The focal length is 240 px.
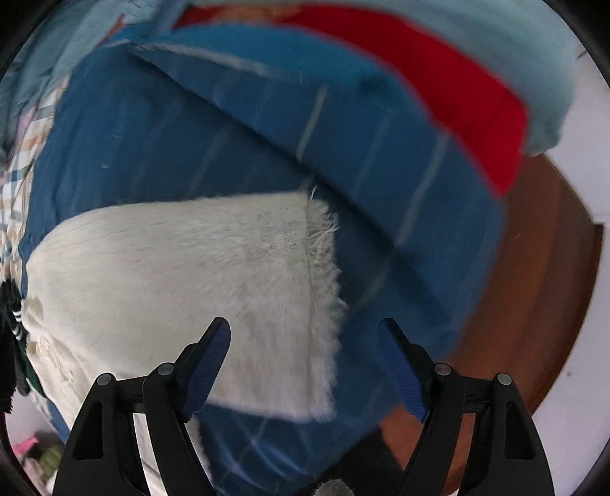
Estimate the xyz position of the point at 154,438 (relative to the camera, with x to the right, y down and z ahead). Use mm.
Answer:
(-42, 52, 44)

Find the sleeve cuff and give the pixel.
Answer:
(320,290)

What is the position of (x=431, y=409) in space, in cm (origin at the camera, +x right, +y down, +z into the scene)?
(4.4, 5.0, 6.0)

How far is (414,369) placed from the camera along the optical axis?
7.6 cm

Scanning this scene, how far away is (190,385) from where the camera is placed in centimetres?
7.3

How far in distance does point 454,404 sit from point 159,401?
99mm

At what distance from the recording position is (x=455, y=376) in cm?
6.8

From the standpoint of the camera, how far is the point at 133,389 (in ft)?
0.219

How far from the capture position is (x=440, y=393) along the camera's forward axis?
0.206 ft

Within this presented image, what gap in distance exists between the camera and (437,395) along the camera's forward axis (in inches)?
2.55

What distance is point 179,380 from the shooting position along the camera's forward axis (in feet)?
0.235

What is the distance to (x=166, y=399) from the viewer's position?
61mm
